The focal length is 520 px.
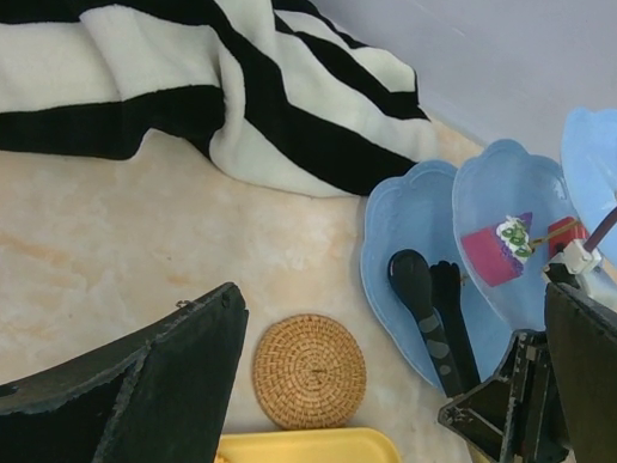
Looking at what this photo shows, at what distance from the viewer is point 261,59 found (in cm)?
43.5

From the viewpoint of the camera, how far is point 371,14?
0.58 meters

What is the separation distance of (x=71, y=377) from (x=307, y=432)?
0.33 meters

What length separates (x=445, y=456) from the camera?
45.1 cm

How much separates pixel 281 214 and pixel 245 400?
0.16 meters

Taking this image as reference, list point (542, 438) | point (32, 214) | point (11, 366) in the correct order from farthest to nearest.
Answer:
point (32, 214), point (11, 366), point (542, 438)

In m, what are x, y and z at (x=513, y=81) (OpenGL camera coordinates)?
(0.250, 0.183, -0.598)

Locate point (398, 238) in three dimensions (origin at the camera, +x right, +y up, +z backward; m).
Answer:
(0.091, -0.007, -0.512)

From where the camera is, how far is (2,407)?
0.07 m

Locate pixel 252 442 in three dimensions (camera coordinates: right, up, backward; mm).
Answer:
(-38, -150, -380)

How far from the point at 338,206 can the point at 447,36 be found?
24.5 cm

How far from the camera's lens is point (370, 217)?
497 millimetres

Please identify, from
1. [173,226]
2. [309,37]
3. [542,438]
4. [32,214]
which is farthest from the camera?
[309,37]

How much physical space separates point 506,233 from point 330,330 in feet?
0.55

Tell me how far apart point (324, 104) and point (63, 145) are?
0.21 metres

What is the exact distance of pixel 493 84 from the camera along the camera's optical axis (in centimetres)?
60.8

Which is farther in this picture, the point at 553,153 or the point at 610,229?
the point at 553,153

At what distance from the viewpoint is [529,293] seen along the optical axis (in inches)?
14.66

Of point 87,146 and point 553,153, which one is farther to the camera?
point 553,153

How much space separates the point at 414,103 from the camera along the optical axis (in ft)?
1.94

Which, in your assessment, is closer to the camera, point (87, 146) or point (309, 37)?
point (87, 146)

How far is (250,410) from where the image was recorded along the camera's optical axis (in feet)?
1.31

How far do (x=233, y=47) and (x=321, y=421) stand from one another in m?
0.30
